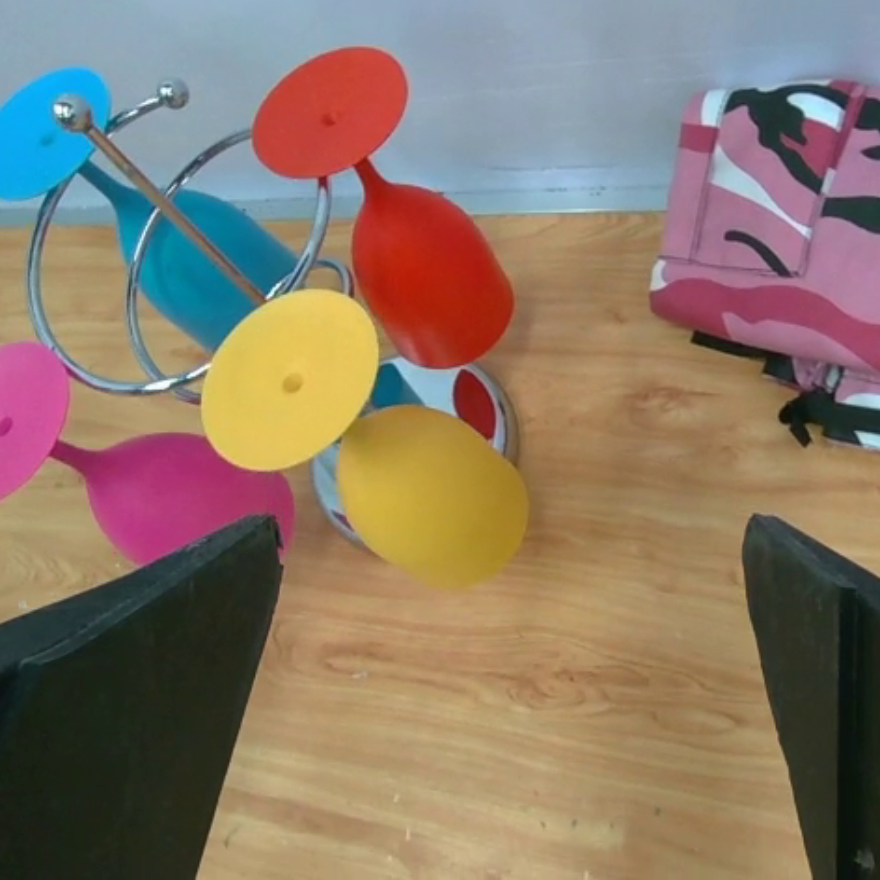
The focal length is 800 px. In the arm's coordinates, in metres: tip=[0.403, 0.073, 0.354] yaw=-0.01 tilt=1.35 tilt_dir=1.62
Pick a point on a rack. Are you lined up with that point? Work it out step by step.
Rack: pixel (159, 198)
Spot straight below the gripper: (686, 738)
Offset right in the image ~ -0.180 m
Offset up in the image ~ 0.188 m
Image right, in the arm's axes = (cos(yaw), sin(yaw)) = (cos(-0.01), sin(-0.01)) = (1.000, -0.010)
Image up, in the arm's axes = (-sin(yaw), cos(yaw)) = (0.010, 1.000)
Move = offset right * image right + offset up * image up = -0.180 * (1.000, -0.010) + 0.188 * (0.010, 1.000) = (-0.178, 0.190) m
Goal = tip + move = (0.403, 0.073) + (-0.178, 0.190) = (0.225, 0.263) m
Length of the move = sqrt((-0.178)**2 + 0.190**2) = 0.260 m
Lined up (within 0.02 m)? 0.260 >= 0.02, so no
